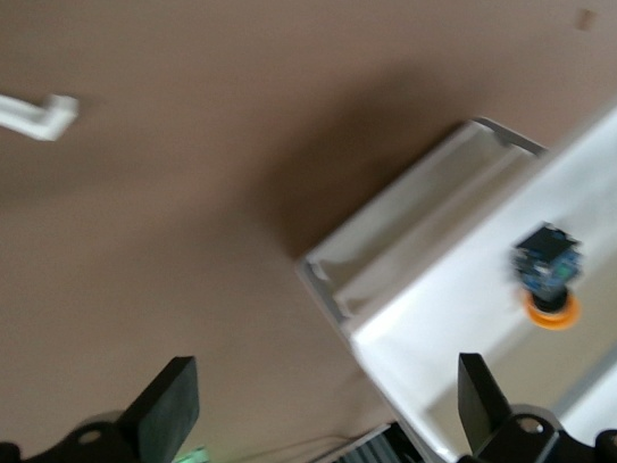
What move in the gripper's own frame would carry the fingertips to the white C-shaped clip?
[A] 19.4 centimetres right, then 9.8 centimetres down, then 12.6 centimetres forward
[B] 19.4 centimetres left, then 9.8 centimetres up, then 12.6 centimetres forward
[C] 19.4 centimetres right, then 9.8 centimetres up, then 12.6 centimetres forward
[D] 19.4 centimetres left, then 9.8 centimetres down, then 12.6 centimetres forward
[B]
